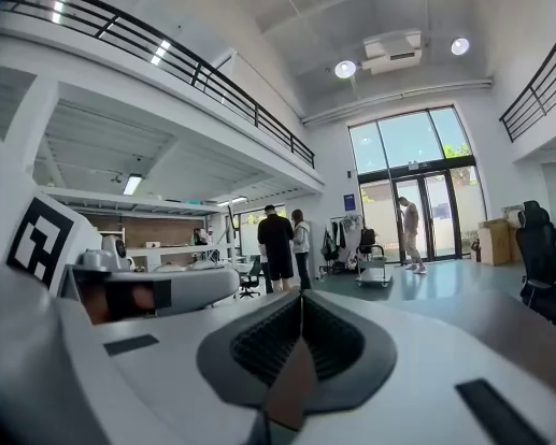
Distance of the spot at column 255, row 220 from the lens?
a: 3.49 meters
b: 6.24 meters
b: 6.24 meters
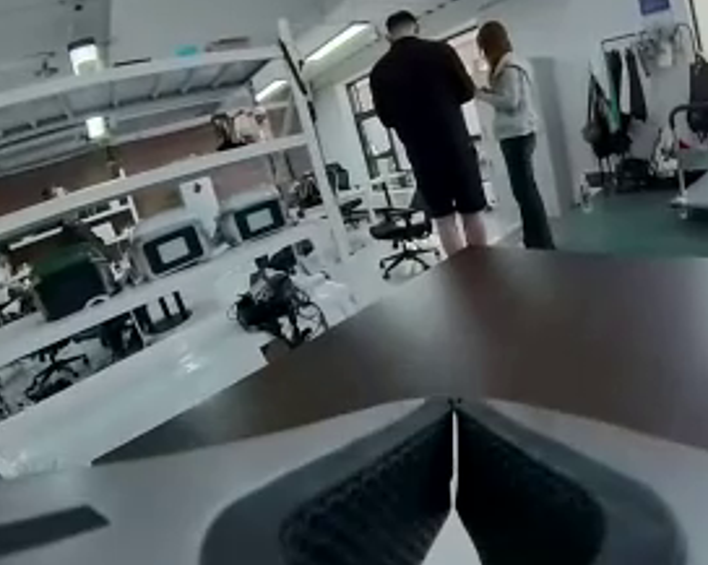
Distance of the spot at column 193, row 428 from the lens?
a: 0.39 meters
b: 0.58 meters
b: 0.58 meters
